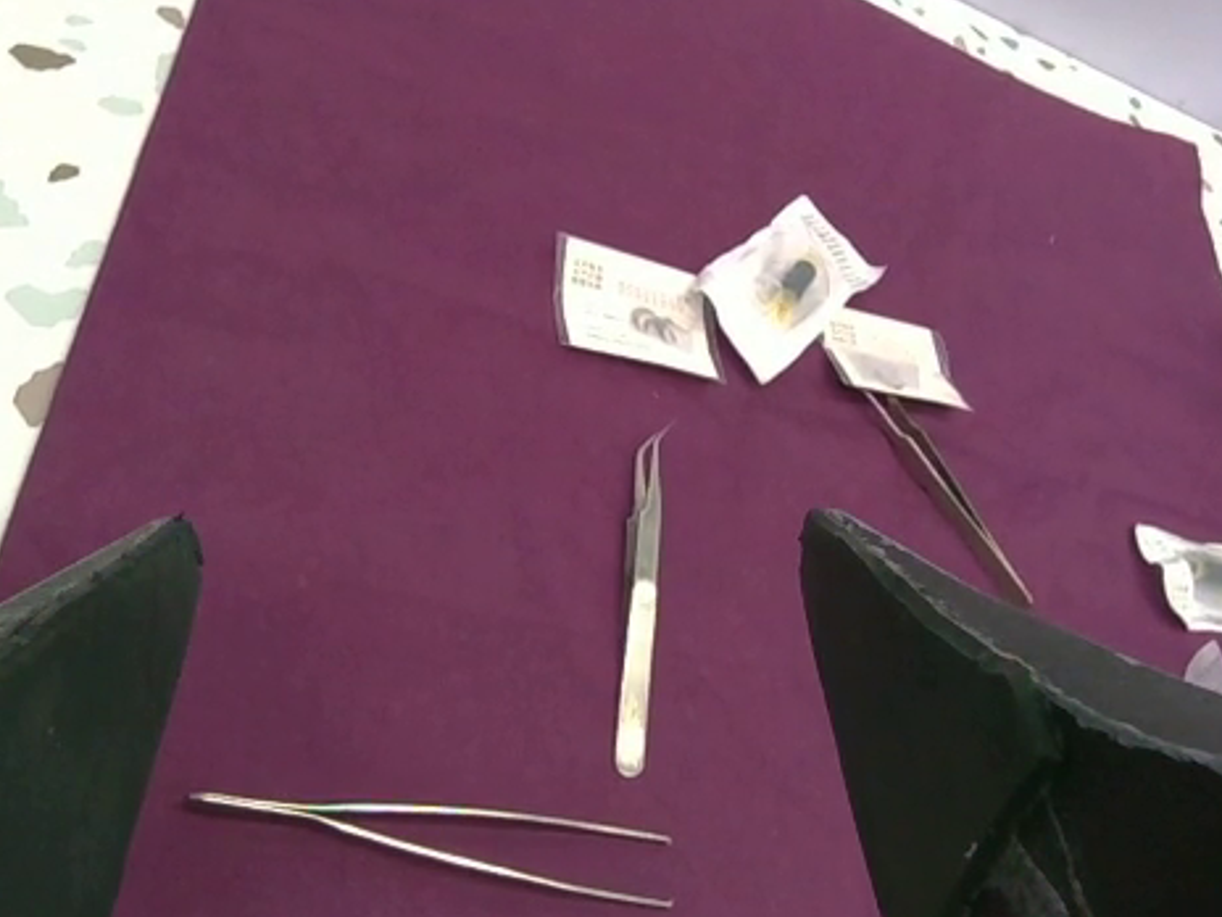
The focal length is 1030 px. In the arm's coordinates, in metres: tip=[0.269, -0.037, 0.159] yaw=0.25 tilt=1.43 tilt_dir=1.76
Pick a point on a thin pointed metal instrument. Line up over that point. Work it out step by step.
Thin pointed metal instrument: at (649, 475)
Spot straight below the gripper: (274, 744)
Error right in the picture ≈ 0.115 m
Error up in the picture ≈ 0.100 m
Picture right, in the arm's axes = (cos(yaw), sin(yaw)) = (cos(0.25), sin(0.25)) = (0.969, 0.247)
Picture up, in the arm's axes = (-sin(yaw), cos(yaw)) = (-0.247, 0.969)
Move = error right × picture right + error up × picture up = 0.115 × (0.969, 0.247) + 0.100 × (-0.247, 0.969) = (0.087, 0.125) m
New position = tip + move = (0.269, -0.037) + (0.087, 0.125) = (0.356, 0.088) m
Distance to move = √(0.087² + 0.125²) = 0.152 m
Lined up before the move (within 0.02 m)? 0.152 ≥ 0.02, so no
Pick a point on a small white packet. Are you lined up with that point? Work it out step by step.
Small white packet: at (778, 285)
Spot straight below the gripper: (274, 744)
Error right in the picture ≈ 0.181 m
Error up in the picture ≈ 0.200 m
Picture right, in the arm's axes = (cos(yaw), sin(yaw)) = (cos(0.25), sin(0.25)) = (0.969, 0.247)
Picture up, in the arm's axes = (-sin(yaw), cos(yaw)) = (-0.247, 0.969)
Move = error right × picture right + error up × picture up = 0.181 × (0.969, 0.247) + 0.200 × (-0.247, 0.969) = (0.126, 0.239) m
New position = tip + move = (0.269, -0.037) + (0.126, 0.239) = (0.395, 0.202) m
Distance to move = √(0.126² + 0.239²) = 0.270 m
Lined up (within 0.02 m)? 0.270 ≥ 0.02, so no
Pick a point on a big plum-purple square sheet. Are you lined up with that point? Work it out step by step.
Big plum-purple square sheet: at (462, 48)
Spot straight below the gripper: (274, 744)
Error right in the picture ≈ 0.038 m
Error up in the picture ≈ 0.280 m
Picture right, in the arm's axes = (cos(yaw), sin(yaw)) = (cos(0.25), sin(0.25)) = (0.969, 0.247)
Picture up, in the arm's axes = (-sin(yaw), cos(yaw)) = (-0.247, 0.969)
Move = error right × picture right + error up × picture up = 0.038 × (0.969, 0.247) + 0.280 × (-0.247, 0.969) = (-0.032, 0.281) m
New position = tip + move = (0.269, -0.037) + (-0.032, 0.281) = (0.237, 0.244) m
Distance to move = √((-0.032)² + 0.281²) = 0.283 m
Lined up (within 0.02 m)? 0.283 ≥ 0.02, so no
